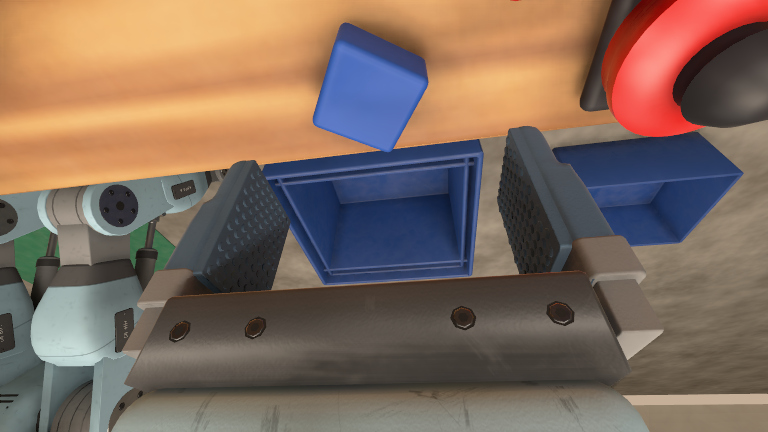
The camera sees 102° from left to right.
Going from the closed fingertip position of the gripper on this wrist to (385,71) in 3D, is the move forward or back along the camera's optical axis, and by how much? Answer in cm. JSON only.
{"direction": "forward", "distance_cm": 2.1}

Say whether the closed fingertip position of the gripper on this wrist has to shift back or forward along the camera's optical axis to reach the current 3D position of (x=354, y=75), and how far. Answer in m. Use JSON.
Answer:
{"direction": "forward", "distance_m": 0.023}

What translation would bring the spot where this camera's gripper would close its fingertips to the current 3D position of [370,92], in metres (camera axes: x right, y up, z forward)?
(-0.006, 0.049, 0.029)

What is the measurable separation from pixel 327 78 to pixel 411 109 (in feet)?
0.150

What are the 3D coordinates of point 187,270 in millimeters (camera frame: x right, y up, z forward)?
(-55, -15, 88)

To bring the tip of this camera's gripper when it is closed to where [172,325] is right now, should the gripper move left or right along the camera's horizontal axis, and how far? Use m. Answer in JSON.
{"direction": "left", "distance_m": 0.047}

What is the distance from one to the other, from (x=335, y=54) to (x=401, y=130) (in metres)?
0.052

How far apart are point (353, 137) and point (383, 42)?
0.051 meters

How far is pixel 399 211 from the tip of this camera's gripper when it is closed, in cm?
116.1

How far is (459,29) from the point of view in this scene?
16.4 centimetres

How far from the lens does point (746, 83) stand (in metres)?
0.113

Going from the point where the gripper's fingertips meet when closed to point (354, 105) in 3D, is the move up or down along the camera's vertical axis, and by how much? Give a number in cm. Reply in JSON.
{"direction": "up", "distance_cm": 4.4}

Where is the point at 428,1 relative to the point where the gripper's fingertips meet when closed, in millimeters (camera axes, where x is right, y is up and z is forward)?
(22, 92, 25)

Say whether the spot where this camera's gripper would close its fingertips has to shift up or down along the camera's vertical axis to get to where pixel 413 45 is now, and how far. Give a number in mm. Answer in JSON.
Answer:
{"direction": "up", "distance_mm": 78}

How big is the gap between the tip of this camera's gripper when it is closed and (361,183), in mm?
1163

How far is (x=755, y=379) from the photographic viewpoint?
3.236 m

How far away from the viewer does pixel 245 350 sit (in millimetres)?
64

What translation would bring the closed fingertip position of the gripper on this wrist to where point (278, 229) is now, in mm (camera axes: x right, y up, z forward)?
(-45, -20, 6)

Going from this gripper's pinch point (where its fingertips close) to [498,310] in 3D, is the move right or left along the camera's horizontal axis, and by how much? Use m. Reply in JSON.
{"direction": "right", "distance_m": 0.023}

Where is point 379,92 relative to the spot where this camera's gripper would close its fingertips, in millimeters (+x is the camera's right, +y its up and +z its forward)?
(-2, 49, 29)
